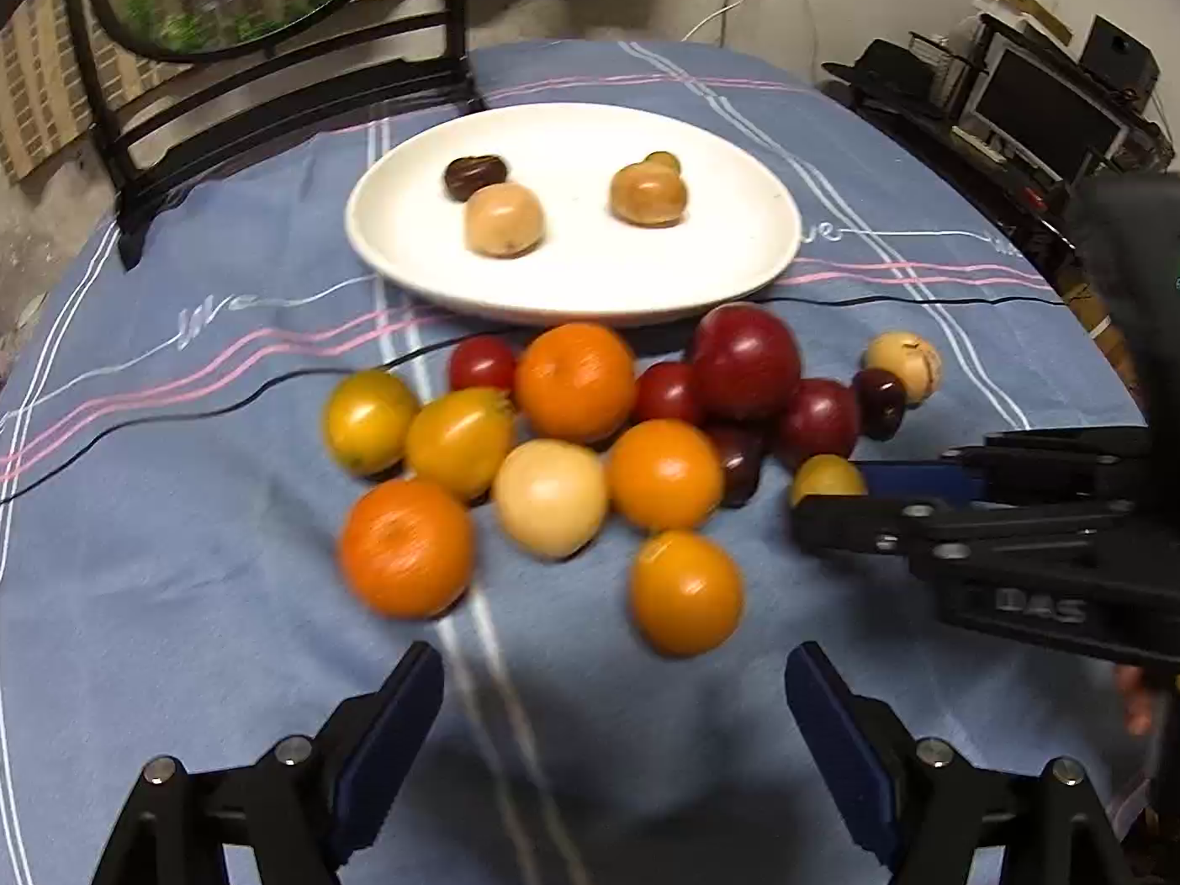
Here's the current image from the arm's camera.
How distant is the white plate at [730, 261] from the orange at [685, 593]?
roughly 195 millimeters
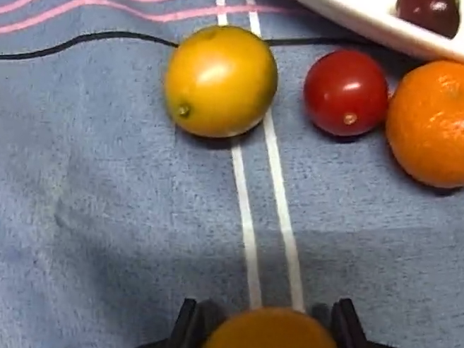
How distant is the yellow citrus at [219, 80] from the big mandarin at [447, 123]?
roughly 72 millimeters
